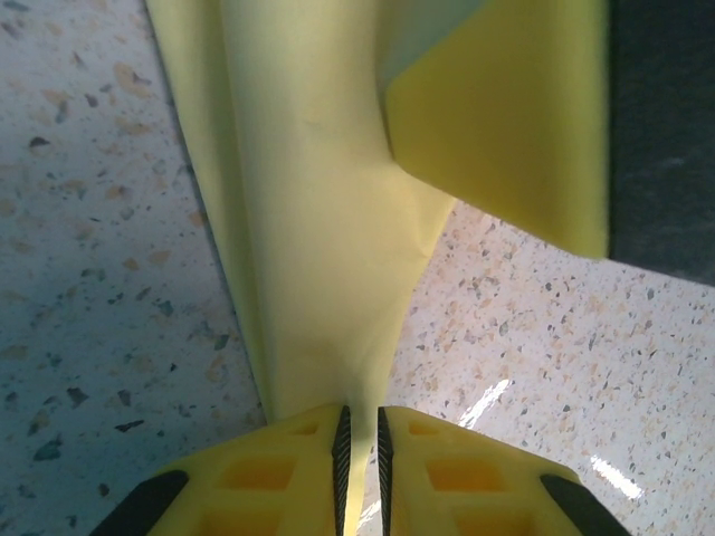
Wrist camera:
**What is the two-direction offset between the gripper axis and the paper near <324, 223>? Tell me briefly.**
The gripper should go 0.8 cm left and 4.3 cm up.

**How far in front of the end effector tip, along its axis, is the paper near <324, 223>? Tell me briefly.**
1.0 cm ahead.

